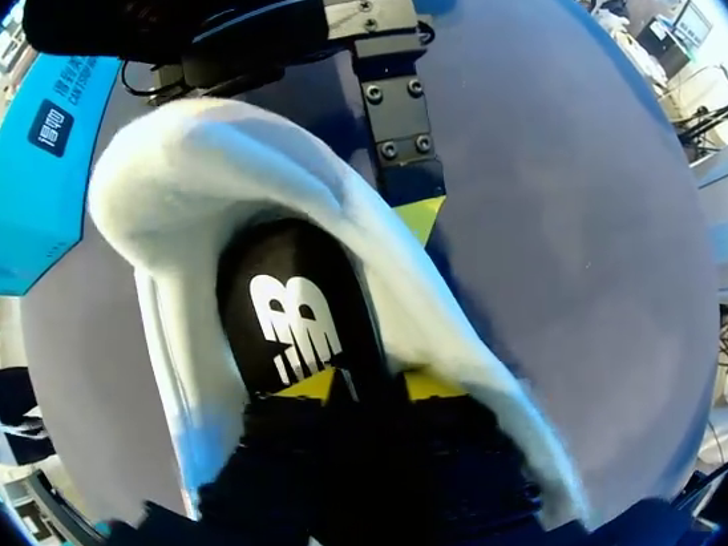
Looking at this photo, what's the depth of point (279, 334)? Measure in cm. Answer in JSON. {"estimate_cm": 10.1}
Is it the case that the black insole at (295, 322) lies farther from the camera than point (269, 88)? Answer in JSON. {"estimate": false}
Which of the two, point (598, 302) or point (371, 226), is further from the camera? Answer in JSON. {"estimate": "point (598, 302)"}
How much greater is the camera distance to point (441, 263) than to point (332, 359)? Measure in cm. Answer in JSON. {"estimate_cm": 3.8}
